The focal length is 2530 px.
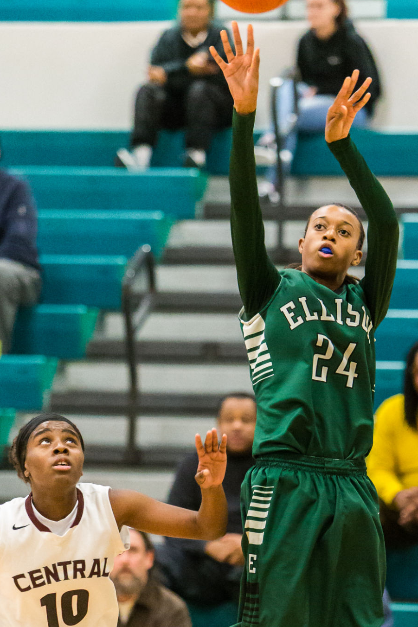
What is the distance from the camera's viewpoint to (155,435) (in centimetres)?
1222

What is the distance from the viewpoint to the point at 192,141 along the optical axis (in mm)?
14695

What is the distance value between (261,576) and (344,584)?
20 cm

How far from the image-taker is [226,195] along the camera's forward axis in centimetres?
1504

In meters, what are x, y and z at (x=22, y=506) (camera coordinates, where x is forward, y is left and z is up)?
(6.77, 0.50, -0.51)

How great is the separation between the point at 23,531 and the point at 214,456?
55cm

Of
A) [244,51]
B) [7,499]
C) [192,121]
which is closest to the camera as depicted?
[244,51]

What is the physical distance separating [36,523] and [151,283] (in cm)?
686

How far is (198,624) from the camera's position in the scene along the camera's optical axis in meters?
10.1

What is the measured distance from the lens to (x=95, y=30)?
16.7 m

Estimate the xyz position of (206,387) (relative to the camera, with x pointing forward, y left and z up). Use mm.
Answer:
(12660, 14, -372)

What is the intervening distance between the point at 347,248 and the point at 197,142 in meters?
8.23

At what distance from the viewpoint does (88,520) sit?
6.76m

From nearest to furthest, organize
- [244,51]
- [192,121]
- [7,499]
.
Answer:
[244,51]
[7,499]
[192,121]

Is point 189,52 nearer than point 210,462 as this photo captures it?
No

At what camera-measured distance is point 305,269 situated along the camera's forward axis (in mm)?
6682

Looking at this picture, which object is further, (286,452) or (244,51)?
(244,51)

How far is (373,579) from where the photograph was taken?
6200 mm

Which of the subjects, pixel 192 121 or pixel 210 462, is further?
pixel 192 121

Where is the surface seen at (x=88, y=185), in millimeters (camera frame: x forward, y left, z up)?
(14613, 693, 740)

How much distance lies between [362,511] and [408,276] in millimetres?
6845

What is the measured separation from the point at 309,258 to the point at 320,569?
35.2 inches

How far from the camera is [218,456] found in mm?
6531
